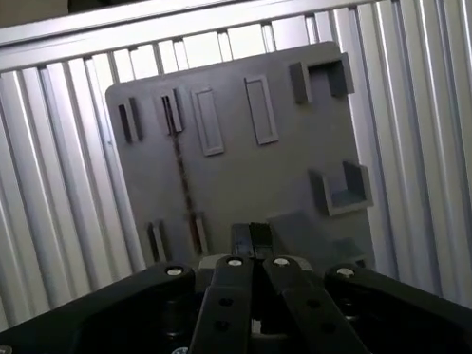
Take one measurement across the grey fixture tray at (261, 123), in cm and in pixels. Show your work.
True span ~ 20.6 cm
Opposite edges: (129, 196), (356, 151)
Apparent span = sqrt((356 - 129)**2 + (196 - 151)**2) = 231 px
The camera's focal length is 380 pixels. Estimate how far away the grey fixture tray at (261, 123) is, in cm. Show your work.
Depth = focal length * true span / apparent span = 380 * 20.6 / 231 = 33.9 cm
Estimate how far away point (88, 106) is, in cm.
32.8
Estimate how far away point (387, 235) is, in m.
0.355
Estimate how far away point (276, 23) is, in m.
0.331
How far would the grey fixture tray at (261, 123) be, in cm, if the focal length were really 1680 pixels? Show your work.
Depth = focal length * true span / apparent span = 1680 * 20.6 / 231 = 149.8 cm
